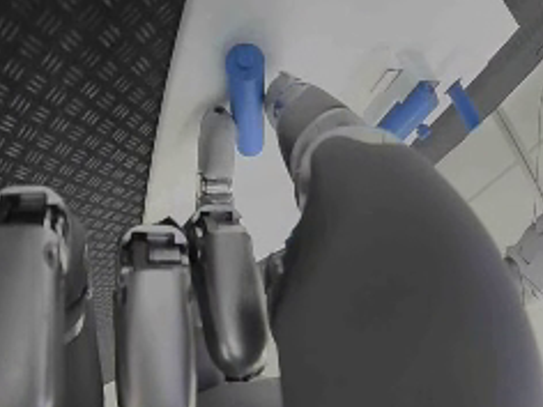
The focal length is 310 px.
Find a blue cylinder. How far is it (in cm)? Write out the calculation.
Pixel: (245, 63)
Opposite edges: (245, 44), (245, 155)
Size in pixels = 155 − 44 = 111 px
Actual size ≈ 4.1 cm
Distance from the camera = focal length × actual size ÷ size in pixels = 310 × 4.1 ÷ 111 = 11.5 cm
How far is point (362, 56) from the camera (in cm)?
15.5
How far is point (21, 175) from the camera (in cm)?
9.2
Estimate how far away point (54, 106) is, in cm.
8.3
